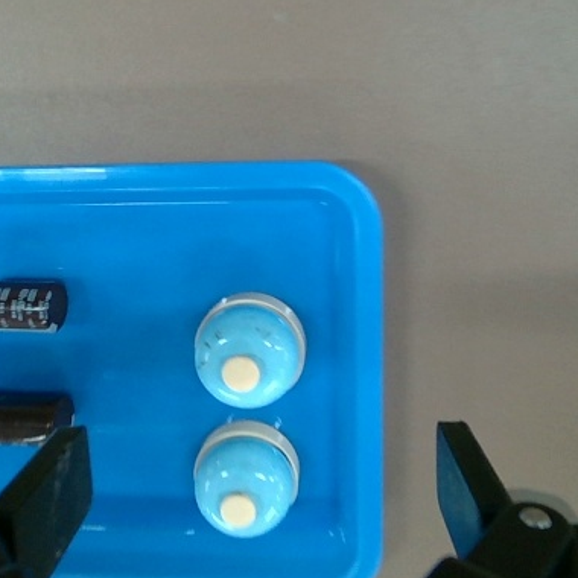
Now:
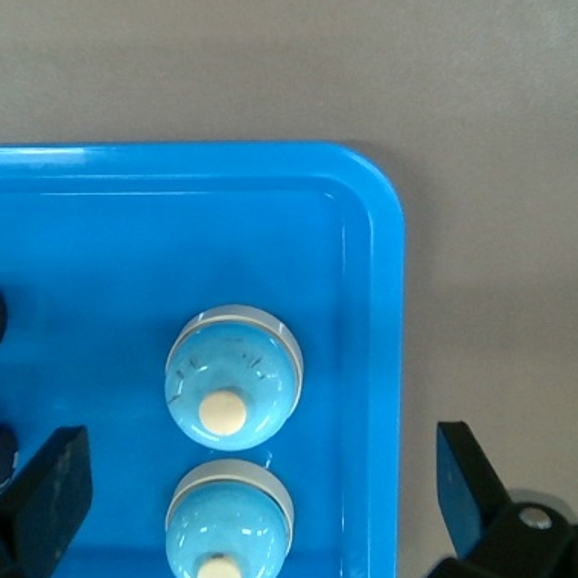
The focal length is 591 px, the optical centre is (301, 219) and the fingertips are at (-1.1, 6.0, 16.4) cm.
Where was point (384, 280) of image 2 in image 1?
[367, 273]
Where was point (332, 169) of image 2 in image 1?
[325, 183]
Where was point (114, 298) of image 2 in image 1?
[154, 287]
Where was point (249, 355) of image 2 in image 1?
[261, 329]
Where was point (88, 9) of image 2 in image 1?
[135, 60]
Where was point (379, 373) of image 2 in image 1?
[365, 349]
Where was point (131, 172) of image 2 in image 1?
[165, 186]
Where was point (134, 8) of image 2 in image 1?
[171, 58]
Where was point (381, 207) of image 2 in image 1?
[364, 213]
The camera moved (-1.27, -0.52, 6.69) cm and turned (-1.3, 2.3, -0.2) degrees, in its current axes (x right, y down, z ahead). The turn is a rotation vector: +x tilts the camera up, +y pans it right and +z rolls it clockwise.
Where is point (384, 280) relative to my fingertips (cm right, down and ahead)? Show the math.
In image 1: (367, 273)
Lens distortion: small
Corrected for the turn = (367, 273) rotated by (1.3, -2.3, 0.2) degrees = (343, 260)
Disparity in x = 343 − 384 = -41 px
Pixels from centre = 343 − 301 = 42 px
Depth = (focal length × move right − pixels from centre × move ahead) / disparity = (591 × (-1.27) − 42 × 6.69) / (-41) = (-750.57 − 280.98) / (-41) = -1031.55 / (-41) = 25.2 cm
Right of the camera = (x − centre x) × depth / focal length = (384 − 301) × 25.2 / 591 = 3.5 cm
Down from the camera = (y − centre y) × depth / focal length = (280 − 219) × 25.2 / 591 = 2.6 cm
From the fingertips = (right, down, depth) − fingertips = (3.5, 2.6, 25.2) − (-1.1, 6.0, 16.4) = (4.6, -3.4, 8.8) cm
Between the fingers? no
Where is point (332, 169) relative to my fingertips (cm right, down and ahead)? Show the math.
In image 1: (325, 183)
Lens distortion: small
Corrected for the turn = (325, 183) rotated by (1.3, -2.3, 0.2) degrees = (301, 170)
Disparity in x = 301 − 332 = -31 px
Pixels from centre = 301 − 301 = 0 px
Depth = (focal length × move right − pixels from centre × move ahead) / disparity = (591 × (-1.27) − 0 × 6.69) / (-31) = (-750.57 − 0) / (-31) = -750.57 / (-31) = 24.2 cm
Right of the camera = (x − centre x) × depth / focal length = (332 − 301) × 24.2 / 591 = 1.3 cm
Down from the camera = (y − centre y) × depth / focal length = (169 − 219) × 24.2 / 591 = -2.0 cm
From the fingertips = (right, down, depth) − fingertips = (1.3, -2.0, 24.2) − (-1.1, 6.0, 16.4) = (2.4, -8.0, 7.8) cm
Between the fingers? no
